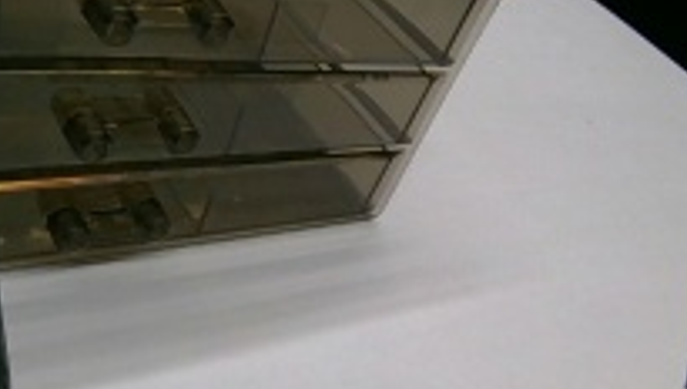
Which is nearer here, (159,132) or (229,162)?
(159,132)

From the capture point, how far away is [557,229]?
1.110 ft

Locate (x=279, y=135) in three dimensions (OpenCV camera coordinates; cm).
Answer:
(-2.0, -1.8, 22.8)

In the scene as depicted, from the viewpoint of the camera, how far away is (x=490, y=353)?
0.253 m

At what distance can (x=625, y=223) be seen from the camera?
1.215ft

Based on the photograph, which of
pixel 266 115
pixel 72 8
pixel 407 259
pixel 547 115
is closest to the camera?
pixel 72 8

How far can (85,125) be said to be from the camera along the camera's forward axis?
7.07 inches

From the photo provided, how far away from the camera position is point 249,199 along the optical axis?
24.2 centimetres

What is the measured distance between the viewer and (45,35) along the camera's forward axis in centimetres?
16.4

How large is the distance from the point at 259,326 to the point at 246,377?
0.020 metres

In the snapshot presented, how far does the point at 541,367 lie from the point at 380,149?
0.096 metres

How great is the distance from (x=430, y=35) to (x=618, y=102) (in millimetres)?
309

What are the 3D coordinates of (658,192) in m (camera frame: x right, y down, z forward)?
(0.175, 0.000, 0.415)

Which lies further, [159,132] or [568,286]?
[568,286]

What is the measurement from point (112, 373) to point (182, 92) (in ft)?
0.254

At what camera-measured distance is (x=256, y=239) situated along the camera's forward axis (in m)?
0.248

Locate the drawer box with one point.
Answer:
(8, 68)

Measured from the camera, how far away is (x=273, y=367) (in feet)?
0.685
